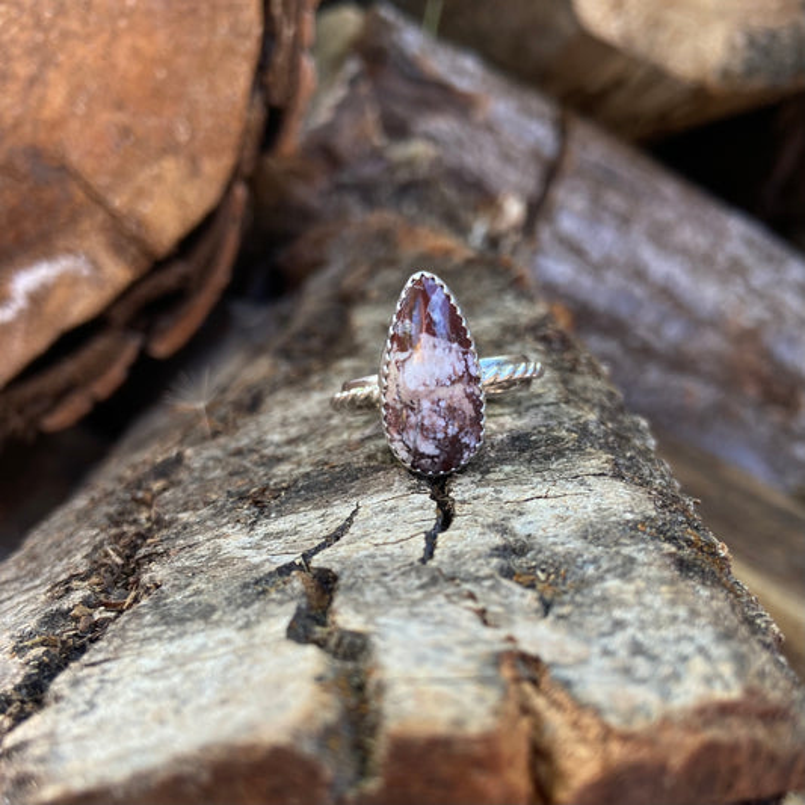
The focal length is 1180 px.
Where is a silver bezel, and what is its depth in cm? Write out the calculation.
Position in the image: (385, 369)
Opposite edges: (420, 272), (441, 474)
Apparent size = √((441 − 420)² + (474 − 272)²) = 203 px
Physical size ≈ 2.0 cm
Depth = focal length × physical size / apparent size = 1180 × 2.0 / 203 = 11.6 cm
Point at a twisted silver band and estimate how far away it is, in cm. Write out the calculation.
Position in the image: (490, 381)
Opposite edges: (331, 399), (542, 367)
Apparent size = √((542 − 331)² + (399 − 367)²) = 213 px
Physical size ≈ 2.2 cm
Depth = focal length × physical size / apparent size = 1180 × 2.2 / 213 = 12.2 cm
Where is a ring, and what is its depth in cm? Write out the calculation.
Position in the image: (434, 381)
Opposite edges: (432, 476), (435, 275)
Apparent size = √((435 − 432)² + (476 − 275)²) = 201 px
Physical size ≈ 1.9 cm
Depth = focal length × physical size / apparent size = 1180 × 1.9 / 201 = 11.2 cm
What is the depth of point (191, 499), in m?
0.121
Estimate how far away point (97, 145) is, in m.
0.137
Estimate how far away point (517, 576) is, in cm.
9.8
